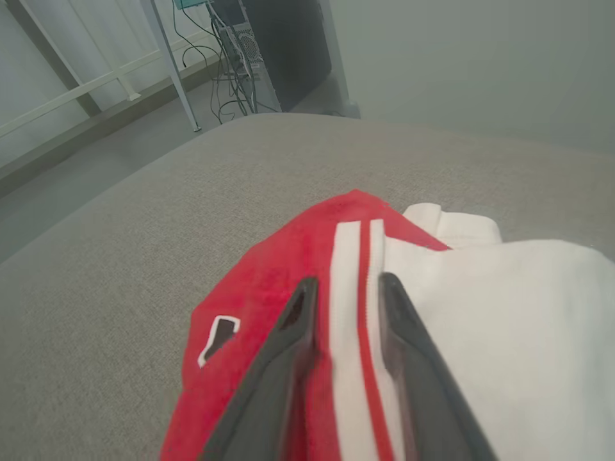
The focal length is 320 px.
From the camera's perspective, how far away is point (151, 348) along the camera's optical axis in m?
0.19

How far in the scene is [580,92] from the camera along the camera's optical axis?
381 mm

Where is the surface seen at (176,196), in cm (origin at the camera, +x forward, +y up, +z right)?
(32.6, 3.4, -12.9)

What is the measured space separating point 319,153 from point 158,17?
0.97 m

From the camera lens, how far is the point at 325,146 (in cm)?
33.2

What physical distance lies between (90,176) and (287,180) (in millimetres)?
1213

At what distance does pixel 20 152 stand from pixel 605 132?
1.86 m

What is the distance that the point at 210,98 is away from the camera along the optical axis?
1.42 metres

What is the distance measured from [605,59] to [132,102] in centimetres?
165.2

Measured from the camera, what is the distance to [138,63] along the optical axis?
144.1 centimetres

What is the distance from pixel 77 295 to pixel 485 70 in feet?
1.86

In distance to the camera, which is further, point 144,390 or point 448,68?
point 448,68

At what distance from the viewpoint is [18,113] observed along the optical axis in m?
1.30

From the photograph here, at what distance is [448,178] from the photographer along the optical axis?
0.23 metres

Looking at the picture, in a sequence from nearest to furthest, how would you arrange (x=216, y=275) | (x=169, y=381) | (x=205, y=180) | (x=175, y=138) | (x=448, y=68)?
(x=169, y=381) < (x=216, y=275) < (x=205, y=180) < (x=448, y=68) < (x=175, y=138)

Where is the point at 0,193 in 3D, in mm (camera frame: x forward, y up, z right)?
(1315, 145, -1205)

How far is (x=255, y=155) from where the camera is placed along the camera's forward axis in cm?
35.5

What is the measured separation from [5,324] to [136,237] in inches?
4.49

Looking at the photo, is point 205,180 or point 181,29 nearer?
point 205,180

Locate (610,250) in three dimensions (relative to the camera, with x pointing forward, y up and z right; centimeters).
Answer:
(14.7, -1.1, 16.0)

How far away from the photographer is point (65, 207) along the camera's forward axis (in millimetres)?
1105

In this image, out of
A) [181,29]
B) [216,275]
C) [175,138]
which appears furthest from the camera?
[181,29]

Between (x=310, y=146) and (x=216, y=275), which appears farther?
(x=310, y=146)
